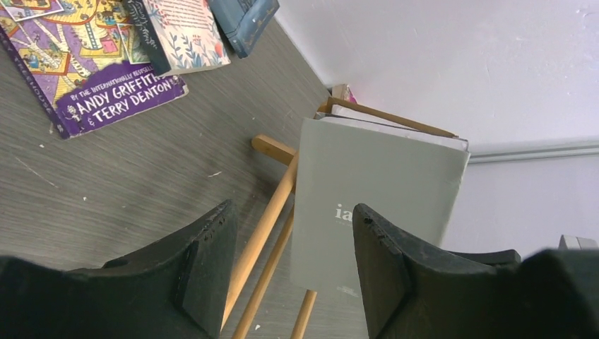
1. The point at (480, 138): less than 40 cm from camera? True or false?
false
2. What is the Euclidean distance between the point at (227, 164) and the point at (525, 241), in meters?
It comes to 0.79 m.
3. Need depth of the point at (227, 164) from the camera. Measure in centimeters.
Roughly 43 cm.
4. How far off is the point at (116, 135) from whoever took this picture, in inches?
Around 12 in.
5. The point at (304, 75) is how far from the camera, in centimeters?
It's roughly 64 cm from the lens.
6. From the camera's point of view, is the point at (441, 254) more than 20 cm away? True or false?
false
